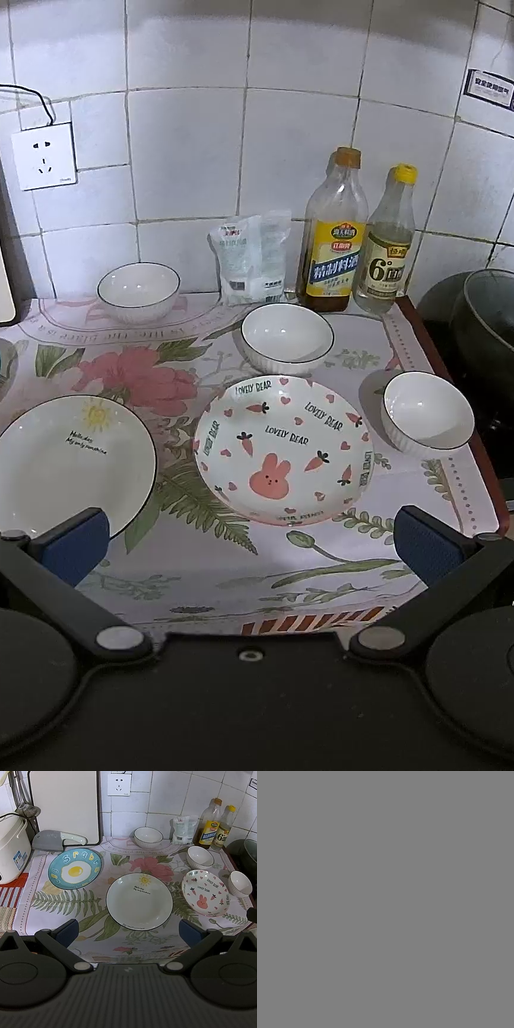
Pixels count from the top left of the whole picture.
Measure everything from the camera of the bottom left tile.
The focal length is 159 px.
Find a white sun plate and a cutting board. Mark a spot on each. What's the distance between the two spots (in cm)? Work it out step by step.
White sun plate: pixel (139, 901), depth ≈ 51.5 cm
Cutting board: pixel (65, 801), depth ≈ 49.7 cm
Offset across the image ≈ 45.4 cm
Depth offset = 51.5 − 49.7 = 1.8 cm
Distance = √(offset across the image² + depth offset²) = √(45.4² + 1.8²) = 45.4 cm
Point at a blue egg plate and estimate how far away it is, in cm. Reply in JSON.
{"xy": [75, 868], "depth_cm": 57.9}
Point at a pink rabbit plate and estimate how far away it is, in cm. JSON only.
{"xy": [205, 893], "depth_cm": 55.4}
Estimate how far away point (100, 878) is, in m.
0.563
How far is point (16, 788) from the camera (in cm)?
40.6
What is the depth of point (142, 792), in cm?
52.7
